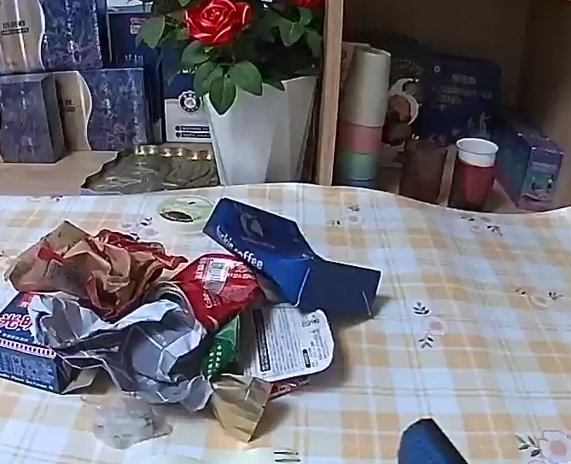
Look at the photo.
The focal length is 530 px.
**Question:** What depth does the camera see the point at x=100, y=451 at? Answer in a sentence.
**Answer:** The distance between the lens and the point at x=100, y=451 is 34.8 cm.

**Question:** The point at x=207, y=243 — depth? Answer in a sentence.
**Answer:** From where the picture was taken, the point at x=207, y=243 is about 62.2 cm away.

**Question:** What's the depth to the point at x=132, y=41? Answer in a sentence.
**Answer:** From the lens, the point at x=132, y=41 is about 89.3 cm away.

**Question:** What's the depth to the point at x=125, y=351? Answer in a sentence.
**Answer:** The camera sees the point at x=125, y=351 at a depth of 37.5 cm.

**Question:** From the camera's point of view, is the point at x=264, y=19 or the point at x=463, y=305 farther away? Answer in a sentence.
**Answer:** As for the point at x=463, y=305 and the point at x=264, y=19, the farther away is the point at x=264, y=19.

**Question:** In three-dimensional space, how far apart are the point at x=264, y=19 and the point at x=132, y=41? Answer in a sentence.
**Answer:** The real-world distance between the point at x=264, y=19 and the point at x=132, y=41 is approximately 35.3 cm.

